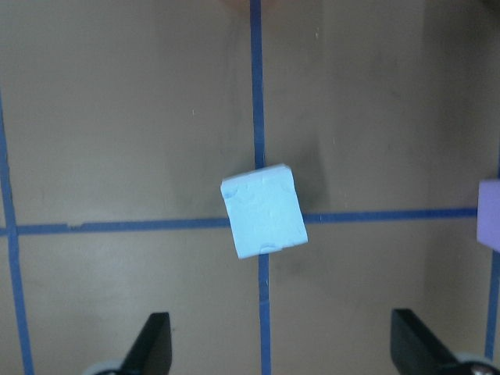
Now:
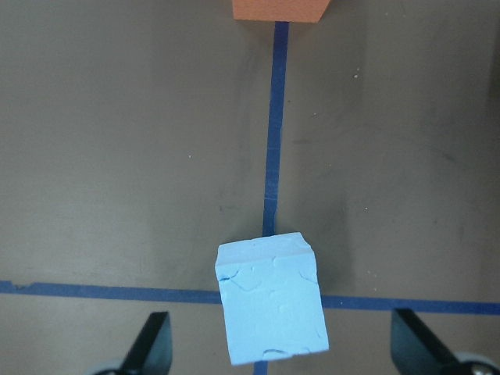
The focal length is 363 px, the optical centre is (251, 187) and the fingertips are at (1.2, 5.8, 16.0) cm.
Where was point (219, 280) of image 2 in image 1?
[225, 198]
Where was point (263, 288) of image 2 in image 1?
[256, 201]
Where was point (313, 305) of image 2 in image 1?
[294, 210]
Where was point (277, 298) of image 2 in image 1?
[267, 206]
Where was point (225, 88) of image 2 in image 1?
[216, 54]
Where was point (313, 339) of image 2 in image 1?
[296, 234]
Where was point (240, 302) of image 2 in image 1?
[241, 212]
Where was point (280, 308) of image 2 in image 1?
[270, 213]
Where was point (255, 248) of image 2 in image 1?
[249, 176]
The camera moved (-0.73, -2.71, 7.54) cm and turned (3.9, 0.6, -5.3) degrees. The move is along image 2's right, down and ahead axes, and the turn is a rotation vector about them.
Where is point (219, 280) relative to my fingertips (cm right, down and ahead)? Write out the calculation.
Match in image 1: (225, 198)
Lens distortion: small
Corrected for the turn = (225, 198) rotated by (-3.9, -0.6, 5.3) degrees = (219, 220)
Parallax in y = 220 − 280 = -60 px
Pixels from centre = 220 − 187 = 33 px
Depth = (focal length × move down − pixels from centre × move ahead) / parallax = (363 × (-2.71) − 33 × 7.54) / (-60) = (-983.73 − 248.82) / (-60) = -1232.55 / (-60) = 20.5 cm
Right of the camera = (x − centre x) × depth / focal length = (219 − 251) × 20.5 / 363 = -1.8 cm
Down from the camera = (y − centre y) × depth / focal length = (280 − 187) × 20.5 / 363 = 5.3 cm
From the fingertips = (right, down, depth) − fingertips = (-1.8, 5.3, 20.5) − (1.2, 5.8, 16.0) = (-3.0, -0.5, 4.5) cm
If I closed now, would that point be between the fingertips? no
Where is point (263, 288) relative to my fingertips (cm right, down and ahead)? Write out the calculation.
Match in image 1: (256, 201)
Lens distortion: small
Corrected for the turn = (256, 201) rotated by (-3.9, -0.6, 5.3) degrees = (250, 226)
Parallax in y = 226 − 288 = -62 px
Pixels from centre = 226 − 187 = 39 px
Depth = (focal length × move down − pixels from centre × move ahead) / parallax = (363 × (-2.71) − 39 × 7.54) / (-62) = (-983.73 − 294.06) / (-62) = -1277.79 / (-62) = 20.6 cm
Right of the camera = (x − centre x) × depth / focal length = (263 − 251) × 20.6 / 363 = 0.7 cm
Down from the camera = (y − centre y) × depth / focal length = (288 − 187) × 20.6 / 363 = 5.7 cm
From the fingertips = (right, down, depth) − fingertips = (0.7, 5.7, 20.6) − (1.2, 5.8, 16.0) = (-0.5, -0.1, 4.6) cm
If I closed now, would that point be between the fingertips? no
